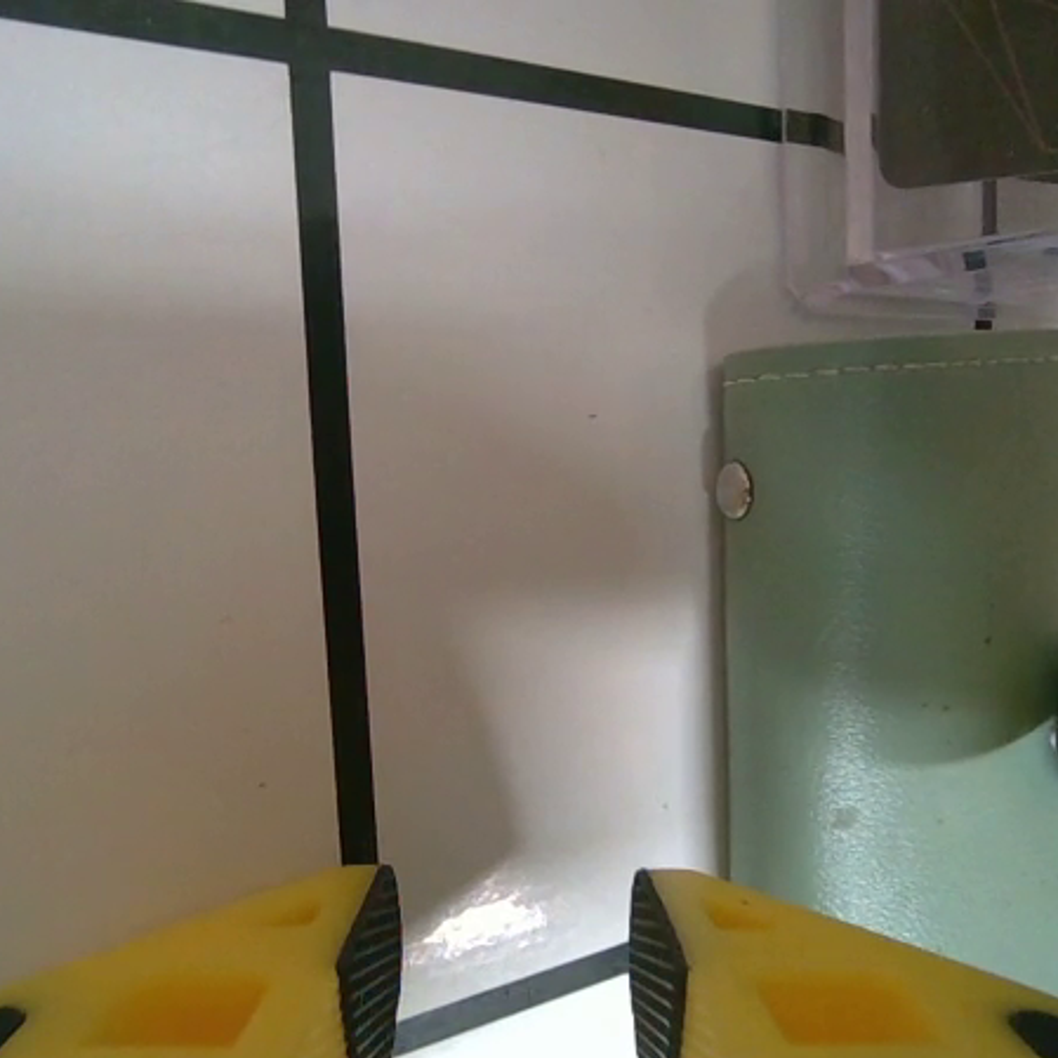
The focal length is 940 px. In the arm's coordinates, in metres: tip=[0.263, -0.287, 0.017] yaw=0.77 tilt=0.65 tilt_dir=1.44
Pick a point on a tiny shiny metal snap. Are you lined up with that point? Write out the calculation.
Tiny shiny metal snap: pixel (736, 488)
Where the gripper would land, going straight down: (473, 879)
Gap right in the picture ≈ 0.031 m
Gap up in the picture ≈ 0.042 m
Picture right, in the arm's axes = (cos(yaw), sin(yaw)) = (cos(0.77), sin(0.77)) = (0.718, 0.696)
Picture up, in the arm's axes = (-sin(yaw), cos(yaw)) = (-0.696, 0.718)
Move = gap right × picture right + gap up × picture up = 0.031 × (0.718, 0.696) + 0.042 × (-0.696, 0.718) = (-0.007, 0.052) m
Target = tip + move = (0.263, -0.287) + (-0.007, 0.052) = (0.256, -0.235) m
Distance to move = √((-0.007)² + 0.052²) = 0.052 m
Lined up (within 0.02 m)? 0.052 ≥ 0.02, so no
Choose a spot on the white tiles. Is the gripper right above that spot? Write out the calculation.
White tiles: pixel (36, 472)
Where the gripper would land, going straight down: (473, 879)
Gap right in the picture ≈ -0.042 m
Gap up in the picture ≈ 0.043 m
Picture right, in the arm's axes = (cos(yaw), sin(yaw)) = (cos(0.77), sin(0.77)) = (0.718, 0.696)
Picture up, in the arm's axes = (-sin(yaw), cos(yaw)) = (-0.696, 0.718)
Move = gap right × picture right + gap up × picture up = -0.042 × (0.718, 0.696) + 0.043 × (-0.696, 0.718) = (-0.060, 0.002) m
Target = tip + move = (0.263, -0.287) + (-0.060, 0.002) = (0.203, -0.285) m
Distance to move = √((-0.060)² + 0.002²) = 0.060 m
Lined up (within 0.02 m)? 0.060 ≥ 0.02, so no
